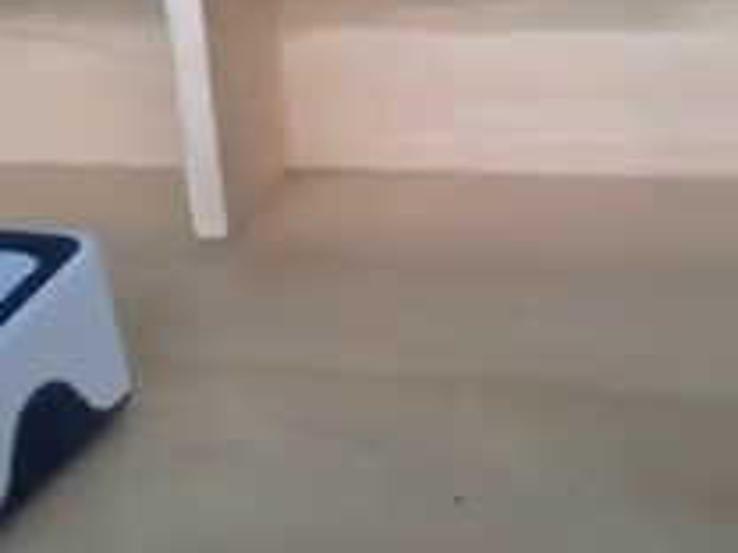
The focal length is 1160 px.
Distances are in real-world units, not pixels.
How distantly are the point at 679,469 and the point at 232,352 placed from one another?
0.186 metres

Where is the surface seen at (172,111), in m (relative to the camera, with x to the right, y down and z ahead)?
(-0.117, -0.094, 0.681)

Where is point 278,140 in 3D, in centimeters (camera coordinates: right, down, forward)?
(-5.4, -7.5, 66.7)

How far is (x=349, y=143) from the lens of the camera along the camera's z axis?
26.29 inches

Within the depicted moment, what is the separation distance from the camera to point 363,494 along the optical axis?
37.8cm

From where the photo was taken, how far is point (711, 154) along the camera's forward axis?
614 mm

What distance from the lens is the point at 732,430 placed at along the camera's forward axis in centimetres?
40.3

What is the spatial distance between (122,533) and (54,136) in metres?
0.406

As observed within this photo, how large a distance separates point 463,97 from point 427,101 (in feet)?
0.064

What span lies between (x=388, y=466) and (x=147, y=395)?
0.109 meters

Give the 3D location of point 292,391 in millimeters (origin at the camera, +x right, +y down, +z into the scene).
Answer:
(-31, 46, 442)

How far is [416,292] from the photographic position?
1.687ft

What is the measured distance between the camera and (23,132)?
722 mm

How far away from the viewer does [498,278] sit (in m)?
0.524

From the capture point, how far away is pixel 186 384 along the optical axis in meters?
0.454

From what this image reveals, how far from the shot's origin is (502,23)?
0.615m
